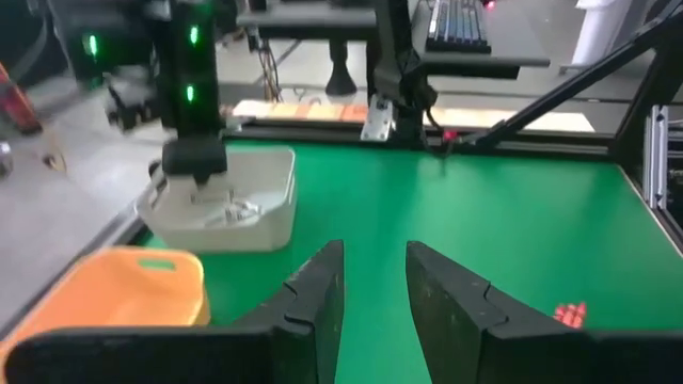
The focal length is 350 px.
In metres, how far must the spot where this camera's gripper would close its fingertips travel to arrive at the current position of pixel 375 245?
0.363

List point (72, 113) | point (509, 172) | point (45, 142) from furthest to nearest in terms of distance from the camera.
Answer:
point (72, 113) → point (45, 142) → point (509, 172)

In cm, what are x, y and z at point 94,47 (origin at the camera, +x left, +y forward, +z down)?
(21.0, 28.7, -12.4)

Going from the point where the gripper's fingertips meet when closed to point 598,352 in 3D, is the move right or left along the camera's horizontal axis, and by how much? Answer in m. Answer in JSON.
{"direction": "right", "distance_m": 0.017}

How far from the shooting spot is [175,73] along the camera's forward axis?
13.52 inches

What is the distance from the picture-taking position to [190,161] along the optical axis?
34.0cm

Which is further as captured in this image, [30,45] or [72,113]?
[30,45]

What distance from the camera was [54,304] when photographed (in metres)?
0.337

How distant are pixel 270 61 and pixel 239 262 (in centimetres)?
86.3

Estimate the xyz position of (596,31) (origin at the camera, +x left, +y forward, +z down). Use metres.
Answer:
(-2.050, 2.788, -1.336)

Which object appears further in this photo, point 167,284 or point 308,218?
point 308,218

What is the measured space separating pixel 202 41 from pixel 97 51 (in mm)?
88

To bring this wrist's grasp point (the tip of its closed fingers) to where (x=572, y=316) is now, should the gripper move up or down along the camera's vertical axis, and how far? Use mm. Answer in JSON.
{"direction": "down", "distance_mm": 110}

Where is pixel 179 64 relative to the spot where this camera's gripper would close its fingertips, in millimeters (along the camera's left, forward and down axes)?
(172, 228, -148)

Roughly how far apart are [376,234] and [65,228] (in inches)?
77.56

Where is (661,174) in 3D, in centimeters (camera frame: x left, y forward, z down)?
(-46.5, 50.3, -3.1)

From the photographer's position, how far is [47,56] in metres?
3.296

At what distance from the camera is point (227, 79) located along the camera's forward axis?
3.187 m

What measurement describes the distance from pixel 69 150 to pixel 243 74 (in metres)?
1.549

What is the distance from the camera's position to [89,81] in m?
0.302

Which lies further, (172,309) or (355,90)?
(355,90)

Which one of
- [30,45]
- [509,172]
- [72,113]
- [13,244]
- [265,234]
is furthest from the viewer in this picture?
[30,45]

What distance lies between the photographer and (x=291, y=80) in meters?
3.032

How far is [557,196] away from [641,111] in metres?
0.182

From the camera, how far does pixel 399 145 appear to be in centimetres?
64.0

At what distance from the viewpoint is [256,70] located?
3316 mm

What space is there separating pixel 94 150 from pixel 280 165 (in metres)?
2.452
